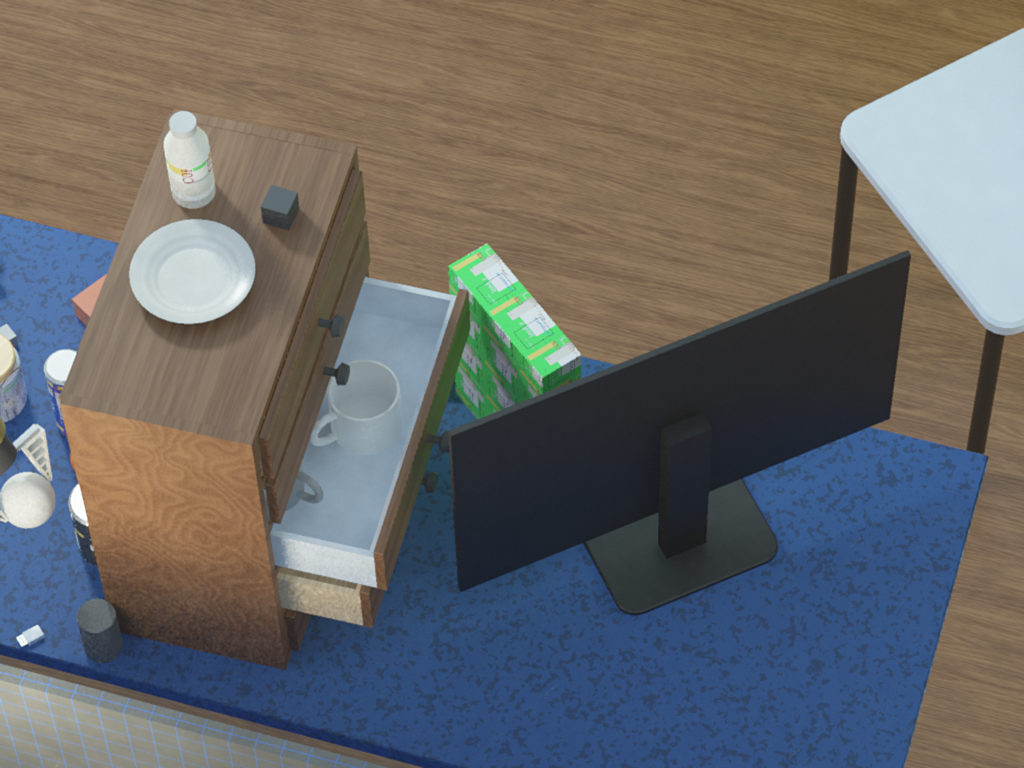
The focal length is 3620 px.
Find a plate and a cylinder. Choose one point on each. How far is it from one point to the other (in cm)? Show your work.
Plate: pixel (192, 271), depth ≈ 411.3 cm
Cylinder: pixel (99, 631), depth ≈ 438.0 cm
Gap in the image plane ≈ 44.9 cm
Depth gap = 438.0 − 411.3 = 26.7 cm
Distance = √(gap in the image plane² + depth gap²) = √(44.9² + 26.7²) = 52.2 cm
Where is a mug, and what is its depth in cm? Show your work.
Pixel: (363, 410)
Edges: (350, 451), (379, 362)
Size in pixels = √((379 − 350)² + (451 − 362)²) = 94 px
Real size ≈ 11.2 cm
Distance = focal length × real size / size in pixels = 3620 × 11.2 / 94 = 431.3 cm
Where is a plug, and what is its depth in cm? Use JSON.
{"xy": [30, 636], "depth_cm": 445.9}
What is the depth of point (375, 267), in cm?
576.5
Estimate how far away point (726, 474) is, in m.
4.448
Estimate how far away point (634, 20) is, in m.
6.022
